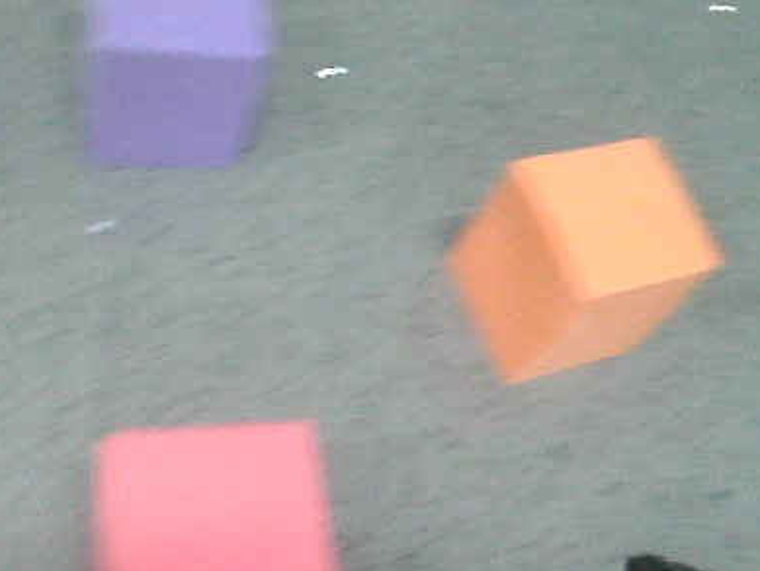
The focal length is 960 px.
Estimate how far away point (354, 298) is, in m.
0.37
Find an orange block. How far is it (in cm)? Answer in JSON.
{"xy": [583, 257], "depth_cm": 32.6}
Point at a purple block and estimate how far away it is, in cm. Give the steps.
Pixel: (178, 73)
Endpoints: (84, 75), (266, 75)
Apparent size = 266 − 84 = 182 px
Actual size ≈ 6.5 cm
Depth = focal length × actual size ÷ apparent size = 960 × 6.5 ÷ 182 = 34.3 cm
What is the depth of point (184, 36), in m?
0.34
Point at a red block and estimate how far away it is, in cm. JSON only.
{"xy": [210, 556], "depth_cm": 25.2}
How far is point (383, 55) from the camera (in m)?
0.44
